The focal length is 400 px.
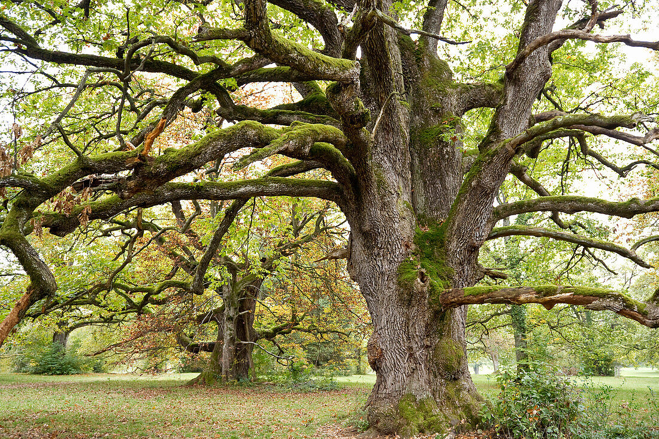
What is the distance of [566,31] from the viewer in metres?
5.67

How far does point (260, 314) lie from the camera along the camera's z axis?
2083 centimetres

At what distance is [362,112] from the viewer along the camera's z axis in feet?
19.0

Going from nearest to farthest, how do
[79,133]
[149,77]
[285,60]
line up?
[285,60], [79,133], [149,77]

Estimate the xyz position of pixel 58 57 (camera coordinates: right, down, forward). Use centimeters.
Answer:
(-424, -253, 623)

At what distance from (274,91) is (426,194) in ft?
40.8

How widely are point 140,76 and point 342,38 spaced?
693 cm

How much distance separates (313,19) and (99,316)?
14.8 m

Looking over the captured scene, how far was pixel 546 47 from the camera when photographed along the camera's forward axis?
725 cm

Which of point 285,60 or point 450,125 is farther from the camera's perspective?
point 450,125

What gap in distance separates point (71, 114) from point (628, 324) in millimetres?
29752

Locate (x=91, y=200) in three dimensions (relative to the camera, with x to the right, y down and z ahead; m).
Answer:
(-3.77, -0.31, 6.34)

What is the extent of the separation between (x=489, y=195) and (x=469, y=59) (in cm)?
480

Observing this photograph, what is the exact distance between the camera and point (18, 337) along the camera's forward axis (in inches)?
486

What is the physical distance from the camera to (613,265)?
39281 millimetres

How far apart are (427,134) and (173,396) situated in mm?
11766

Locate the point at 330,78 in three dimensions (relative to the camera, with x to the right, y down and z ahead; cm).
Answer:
(1, -188, 532)

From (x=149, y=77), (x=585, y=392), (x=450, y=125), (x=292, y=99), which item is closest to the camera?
(x=585, y=392)

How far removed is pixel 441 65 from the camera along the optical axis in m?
8.40

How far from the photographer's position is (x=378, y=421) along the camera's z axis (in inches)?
255

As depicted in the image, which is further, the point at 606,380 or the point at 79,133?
the point at 606,380

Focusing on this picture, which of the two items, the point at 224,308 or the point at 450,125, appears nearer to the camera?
the point at 450,125

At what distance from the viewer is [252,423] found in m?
8.49
